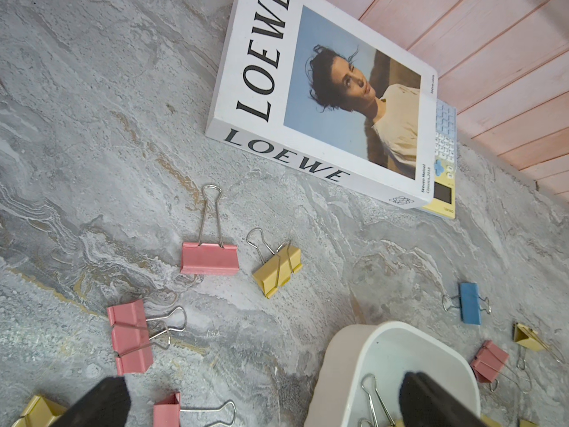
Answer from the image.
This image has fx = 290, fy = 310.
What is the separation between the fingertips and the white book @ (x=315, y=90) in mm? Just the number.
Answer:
270
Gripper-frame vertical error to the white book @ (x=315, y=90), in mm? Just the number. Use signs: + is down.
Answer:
-64
